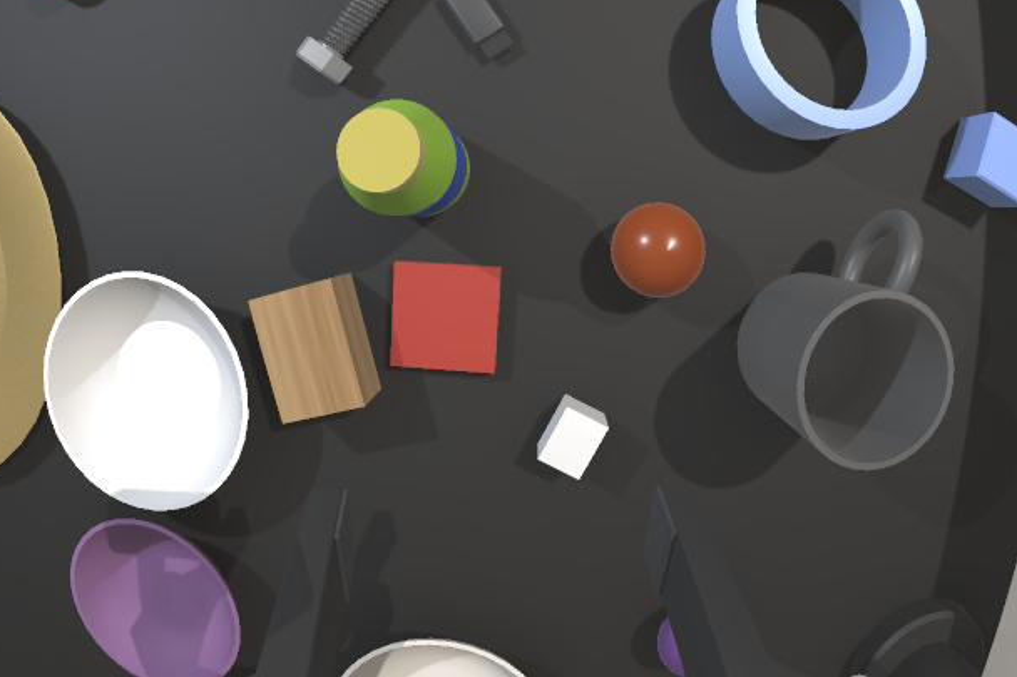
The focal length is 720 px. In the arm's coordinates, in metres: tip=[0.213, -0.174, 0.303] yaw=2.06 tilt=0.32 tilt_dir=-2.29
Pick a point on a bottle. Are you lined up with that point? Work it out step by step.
Bottle: at (402, 159)
Going straight down, the gripper lands at: (524, 350)
Offset right in the image ~ -0.041 m
Offset up in the image ~ 0.084 m
Image right, in the arm's axes = (cos(yaw), sin(yaw)) = (cos(2.06), sin(2.06)) = (-0.470, 0.883)
Image up, in the arm's axes = (-sin(yaw), cos(yaw)) = (-0.883, -0.470)
Move = offset right * image right + offset up * image up = -0.041 * (-0.470, 0.883) + 0.084 * (-0.883, -0.470) = (-0.055, -0.076) m
Target = tip + move = (0.213, -0.174) + (-0.055, -0.076) = (0.158, -0.250) m
Distance to move = sqrt((-0.055)**2 + (-0.076)**2) = 0.094 m
Lined up (within 0.02 m)? 0.094 >= 0.02, so no
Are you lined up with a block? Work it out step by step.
Block: at (572, 437)
Going straight down, the gripper lands at: (524, 350)
Offset right in the image ~ 0.024 m
Offset up in the image ~ -0.036 m
Image right, in the arm's axes = (cos(yaw), sin(yaw)) = (cos(2.06), sin(2.06)) = (-0.470, 0.883)
Image up, in the arm's axes = (-sin(yaw), cos(yaw)) = (-0.883, -0.470)
Move = offset right * image right + offset up * image up = 0.024 * (-0.470, 0.883) + (-0.036) * (-0.883, -0.470) = (0.021, 0.038) m
Target = tip + move = (0.213, -0.174) + (0.021, 0.038) = (0.234, -0.136) m
Distance to move = sqrt(0.021**2 + 0.038**2) = 0.043 m
Lined up (within 0.02 m)? 0.043 >= 0.02, so no
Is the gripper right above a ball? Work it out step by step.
Ball: at (658, 249)
Going straight down, the gripper lands at: (524, 350)
Offset right in the image ~ 0.056 m
Offset up in the image ~ 0.052 m
Image right, in the arm's axes = (cos(yaw), sin(yaw)) = (cos(2.06), sin(2.06)) = (-0.470, 0.883)
Image up, in the arm's axes = (-sin(yaw), cos(yaw)) = (-0.883, -0.470)
Move = offset right * image right + offset up * image up = 0.056 * (-0.470, 0.883) + 0.052 * (-0.883, -0.470) = (-0.072, 0.025) m
Target = tip + move = (0.213, -0.174) + (-0.072, 0.025) = (0.141, -0.149) m
Distance to move = sqrt((-0.072)**2 + 0.025**2) = 0.076 m
Lined up (within 0.02 m)? 0.076 >= 0.02, so no
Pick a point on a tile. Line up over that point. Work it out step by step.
Tile: at (445, 316)
Going straight down, the gripper lands at: (524, 350)
Offset right in the image ~ -0.037 m
Offset up in the image ~ 0.018 m
Image right, in the arm's axes = (cos(yaw), sin(yaw)) = (cos(2.06), sin(2.06)) = (-0.470, 0.883)
Image up, in the arm's axes = (-sin(yaw), cos(yaw)) = (-0.883, -0.470)
Move = offset right * image right + offset up * image up = -0.037 * (-0.470, 0.883) + 0.018 * (-0.883, -0.470) = (0.001, -0.041) m
Target = tip + move = (0.213, -0.174) + (0.001, -0.041) = (0.214, -0.215) m
Distance to move = sqrt(0.001**2 + (-0.041)**2) = 0.041 m
Lined up to begin with (within 0.02 m)? 0.041 >= 0.02, so no
